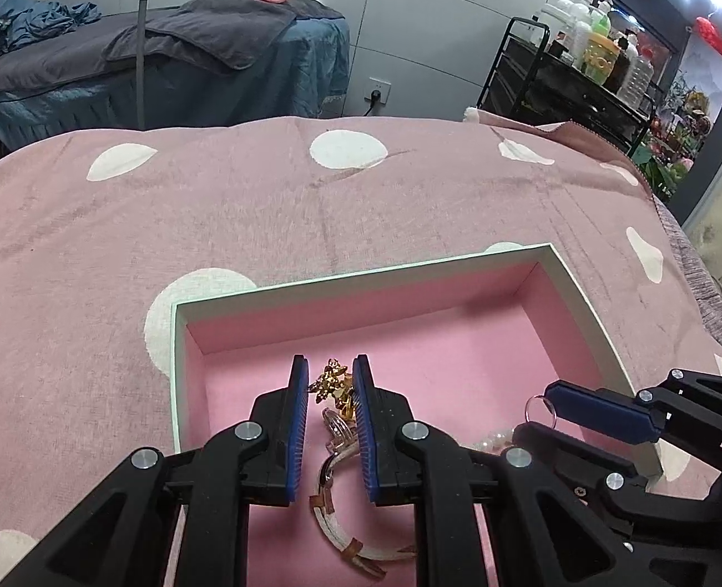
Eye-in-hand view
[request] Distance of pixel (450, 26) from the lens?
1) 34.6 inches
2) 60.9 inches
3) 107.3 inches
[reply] 1)
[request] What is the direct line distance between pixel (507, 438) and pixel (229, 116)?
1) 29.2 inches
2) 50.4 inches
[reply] 1)
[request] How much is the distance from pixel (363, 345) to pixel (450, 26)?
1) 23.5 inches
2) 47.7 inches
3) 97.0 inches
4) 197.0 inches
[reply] 2)
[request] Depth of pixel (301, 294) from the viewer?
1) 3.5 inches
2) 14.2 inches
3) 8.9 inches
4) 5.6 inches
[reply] 4)
